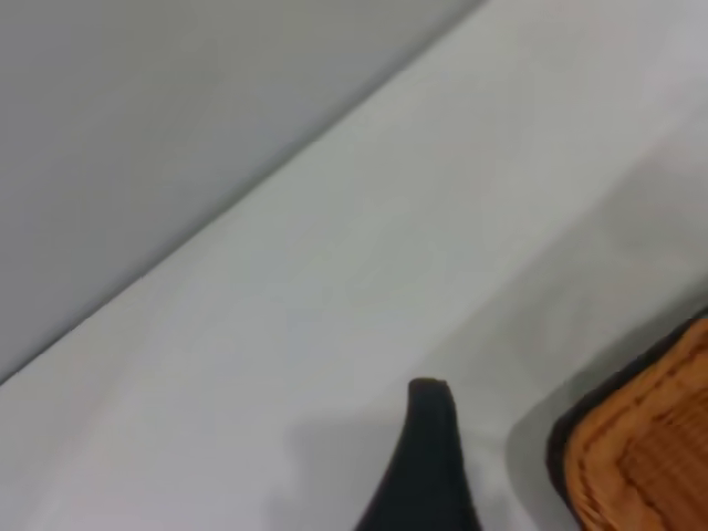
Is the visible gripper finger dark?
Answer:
Yes, it's dark.
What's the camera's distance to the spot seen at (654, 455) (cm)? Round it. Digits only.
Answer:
44
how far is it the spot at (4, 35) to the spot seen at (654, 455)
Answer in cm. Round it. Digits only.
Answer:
45
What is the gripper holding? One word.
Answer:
Nothing
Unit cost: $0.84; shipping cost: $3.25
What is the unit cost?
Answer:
The unit cost is $0.84.
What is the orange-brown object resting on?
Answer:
A white surface
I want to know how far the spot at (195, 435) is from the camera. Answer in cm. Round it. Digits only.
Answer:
52
